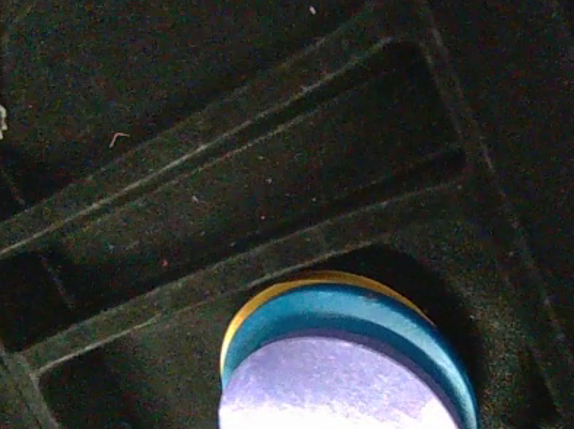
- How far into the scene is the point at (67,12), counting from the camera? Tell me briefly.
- 110 millimeters.
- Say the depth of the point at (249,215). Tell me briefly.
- Estimated at 106 millimeters.
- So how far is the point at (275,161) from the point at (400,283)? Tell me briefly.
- They're about 31 millimeters apart.
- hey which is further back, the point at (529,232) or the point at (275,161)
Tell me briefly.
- That's the point at (275,161).
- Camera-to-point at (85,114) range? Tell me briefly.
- Maybe 115 millimeters.
